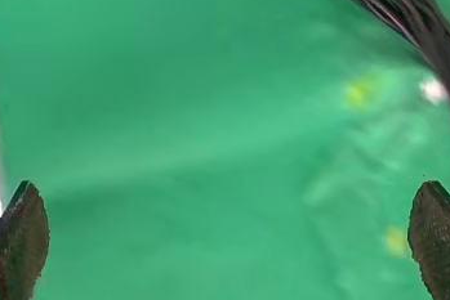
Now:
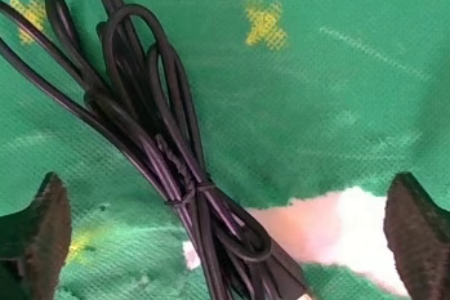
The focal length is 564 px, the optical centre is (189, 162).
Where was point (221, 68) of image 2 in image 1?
out of view
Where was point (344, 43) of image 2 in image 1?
out of view
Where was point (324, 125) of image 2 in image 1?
out of view
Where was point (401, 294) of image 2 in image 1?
out of view
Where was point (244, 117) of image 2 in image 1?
out of view
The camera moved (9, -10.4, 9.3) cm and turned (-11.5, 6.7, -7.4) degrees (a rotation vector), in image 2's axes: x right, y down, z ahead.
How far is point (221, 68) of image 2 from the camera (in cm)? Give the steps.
In image 1: out of view, so can't triangulate
Estimated depth ≈ 16.5 cm
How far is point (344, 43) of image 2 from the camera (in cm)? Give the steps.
In image 1: out of view, so can't triangulate
Estimated depth ≈ 16.3 cm
